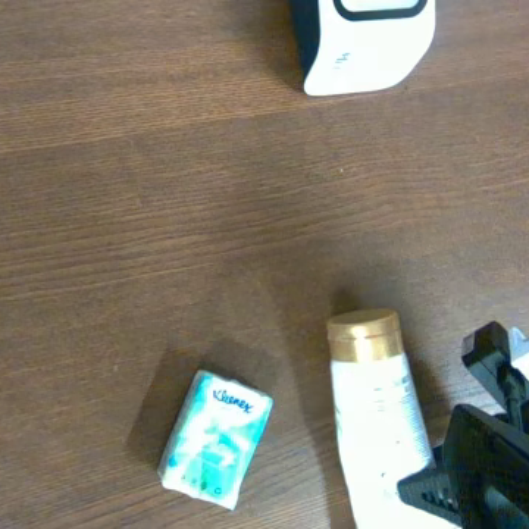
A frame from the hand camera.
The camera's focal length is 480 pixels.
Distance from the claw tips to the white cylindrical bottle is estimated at 0.247 m.
